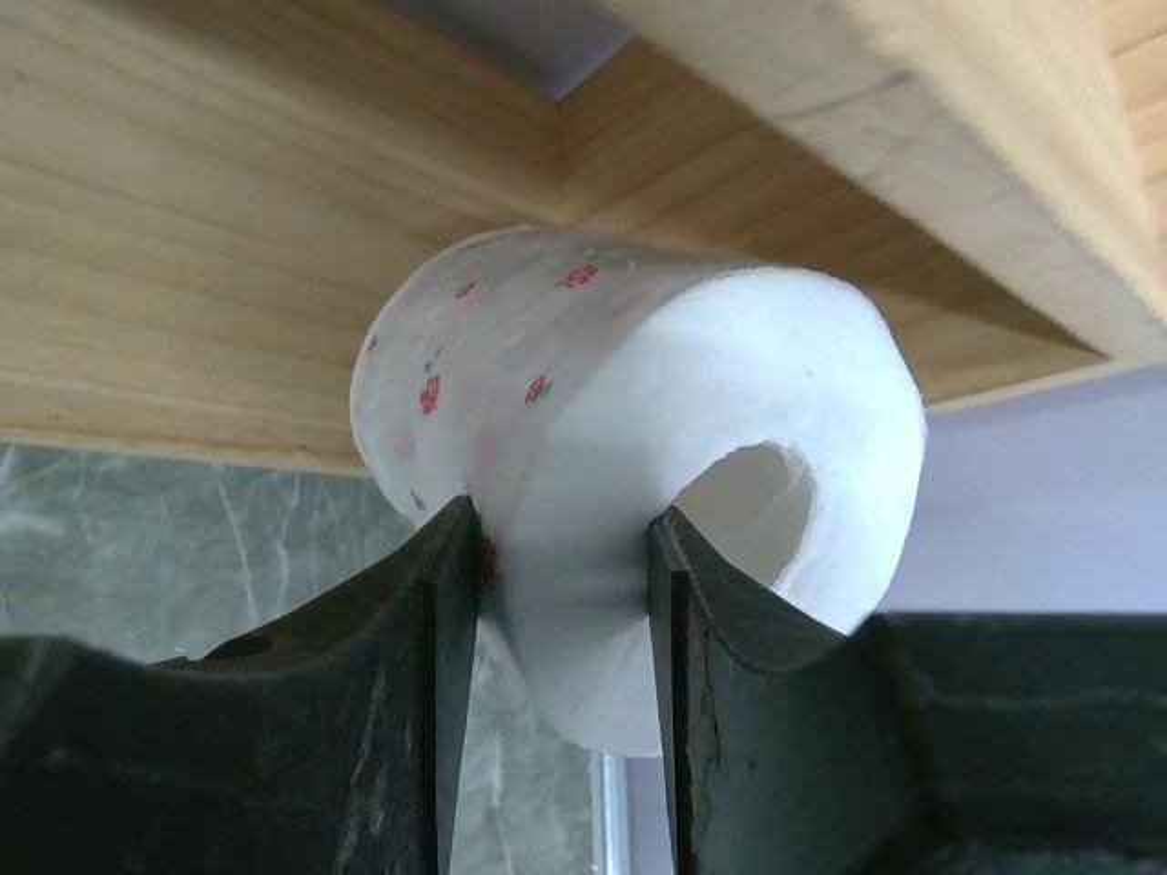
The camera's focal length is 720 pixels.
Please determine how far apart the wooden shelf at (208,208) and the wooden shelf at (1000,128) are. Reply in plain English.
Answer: About 230 mm, straight-line.
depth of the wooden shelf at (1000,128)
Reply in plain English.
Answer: 91 mm or so.
